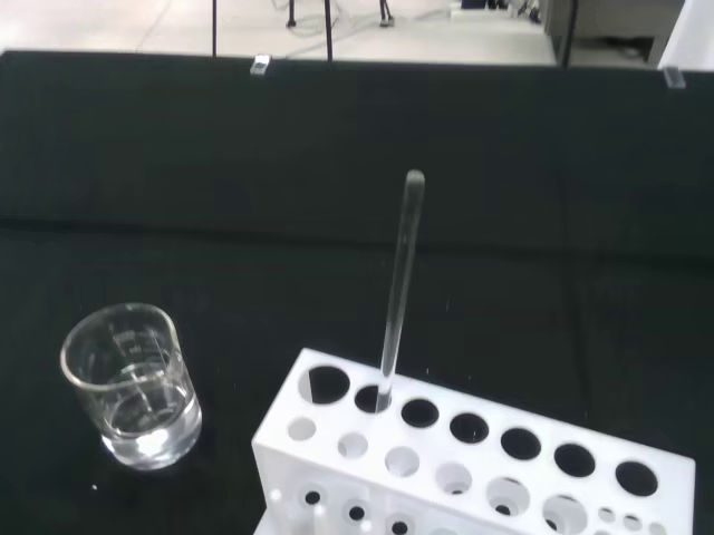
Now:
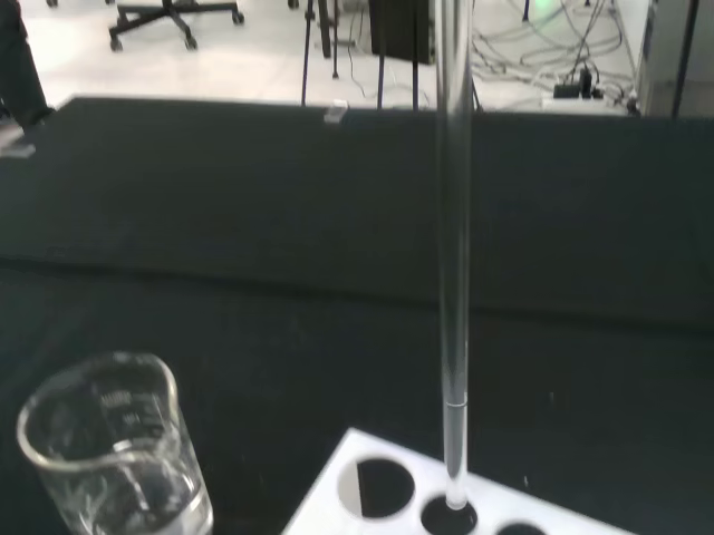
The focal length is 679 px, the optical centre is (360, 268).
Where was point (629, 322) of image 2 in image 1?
[504, 250]
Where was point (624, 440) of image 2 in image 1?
[495, 339]
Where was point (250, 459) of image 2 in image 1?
[223, 372]
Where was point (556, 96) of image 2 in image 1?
[463, 7]
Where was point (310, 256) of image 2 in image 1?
[252, 205]
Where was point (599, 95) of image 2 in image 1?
[504, 5]
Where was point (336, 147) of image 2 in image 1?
[264, 99]
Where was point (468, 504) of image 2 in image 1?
[389, 390]
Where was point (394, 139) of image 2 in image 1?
[315, 90]
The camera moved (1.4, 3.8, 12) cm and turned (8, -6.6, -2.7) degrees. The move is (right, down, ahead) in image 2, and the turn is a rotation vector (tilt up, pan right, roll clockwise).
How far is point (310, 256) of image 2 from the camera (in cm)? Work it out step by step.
Match in image 1: (252, 205)
Lens distortion: small
Corrected for the turn = (252, 205) rotated by (-8, 6.6, 2.7) degrees = (332, 297)
Parallax in y = 297 − 256 = 41 px
Pixels from centre = 297 − 268 = 29 px
Depth = (focal length × move down − pixels from centre × move ahead) / parallax = (679 × 3.8 − 29 × 12) / 41 = (2580.2 − 348) / 41 = 2232.2 / 41 = 54.4 cm
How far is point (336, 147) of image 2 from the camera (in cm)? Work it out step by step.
Match in image 1: (264, 99)
Lens distortion: small
Corrected for the turn = (264, 99) rotated by (-8, 6.6, 2.7) degrees = (350, 196)
Parallax in y = 196 − 147 = 49 px
Pixels from centre = 196 − 268 = -72 px
Depth = (focal length × move down − pixels from centre × move ahead) / parallax = (679 × 3.8 − (-72) × 12) / 49 = (2580.2 − (-864)) / 49 = 3444.2 / 49 = 70.3 cm
